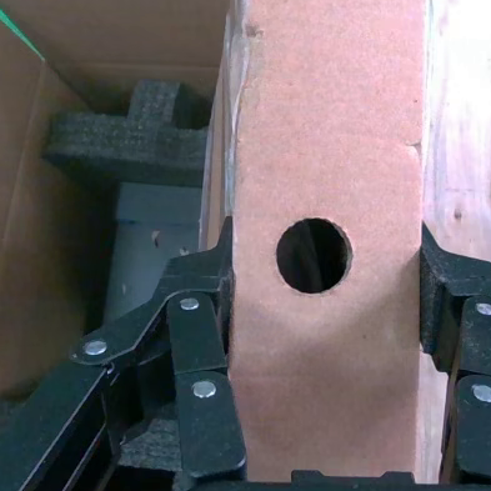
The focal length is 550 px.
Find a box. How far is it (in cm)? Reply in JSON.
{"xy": [329, 144], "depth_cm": 14.1}
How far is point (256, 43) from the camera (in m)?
0.141
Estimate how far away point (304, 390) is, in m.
0.137
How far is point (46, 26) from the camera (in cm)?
44.4
